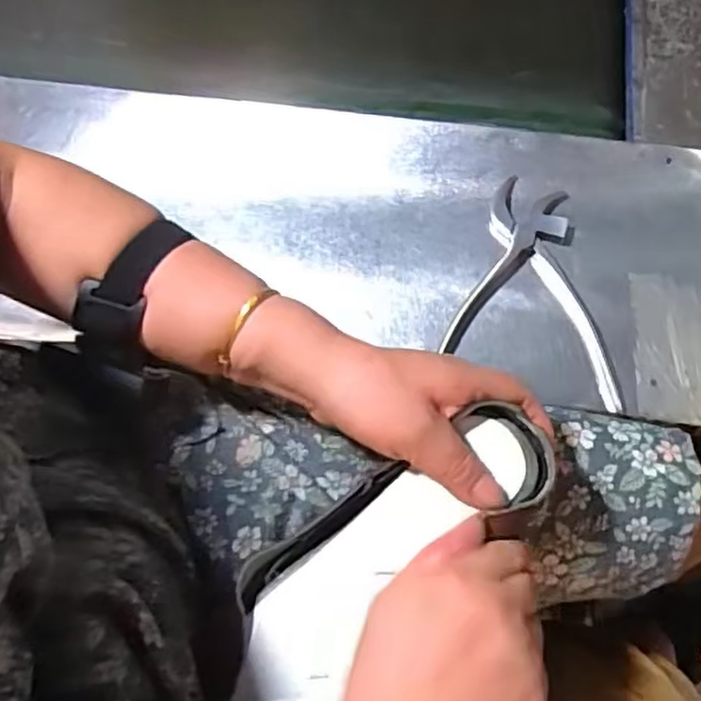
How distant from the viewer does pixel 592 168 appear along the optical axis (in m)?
0.512

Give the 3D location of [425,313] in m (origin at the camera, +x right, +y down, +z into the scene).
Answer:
(0.060, -0.033, 0.513)

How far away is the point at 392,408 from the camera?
1.180 ft

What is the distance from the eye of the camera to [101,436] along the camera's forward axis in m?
0.451

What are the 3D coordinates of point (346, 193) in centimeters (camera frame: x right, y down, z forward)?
(-0.1, -13.1, 54.2)

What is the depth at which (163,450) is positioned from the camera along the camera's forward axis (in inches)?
17.91

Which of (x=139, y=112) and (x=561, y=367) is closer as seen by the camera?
(x=561, y=367)

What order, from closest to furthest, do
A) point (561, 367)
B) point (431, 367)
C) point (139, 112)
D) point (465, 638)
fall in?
1. point (465, 638)
2. point (431, 367)
3. point (561, 367)
4. point (139, 112)

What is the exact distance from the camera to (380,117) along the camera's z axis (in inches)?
21.33

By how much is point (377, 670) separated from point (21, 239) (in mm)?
275

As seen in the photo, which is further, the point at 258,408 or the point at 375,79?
the point at 375,79

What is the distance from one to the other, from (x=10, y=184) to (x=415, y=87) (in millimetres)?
349

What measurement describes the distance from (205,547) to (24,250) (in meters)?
0.196

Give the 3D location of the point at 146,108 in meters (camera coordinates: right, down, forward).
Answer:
(-0.171, -0.211, 0.575)

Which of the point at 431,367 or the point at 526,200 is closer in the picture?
the point at 431,367

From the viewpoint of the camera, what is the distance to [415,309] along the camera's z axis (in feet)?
1.689

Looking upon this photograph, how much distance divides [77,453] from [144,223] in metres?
0.138

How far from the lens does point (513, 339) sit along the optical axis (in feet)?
1.634

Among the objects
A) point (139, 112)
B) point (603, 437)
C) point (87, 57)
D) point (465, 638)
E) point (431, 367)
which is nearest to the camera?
point (465, 638)

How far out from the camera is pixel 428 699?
0.319 metres

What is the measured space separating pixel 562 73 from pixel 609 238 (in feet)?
0.576

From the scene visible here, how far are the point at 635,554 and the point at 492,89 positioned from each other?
38.5 centimetres

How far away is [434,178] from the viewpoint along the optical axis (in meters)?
0.531
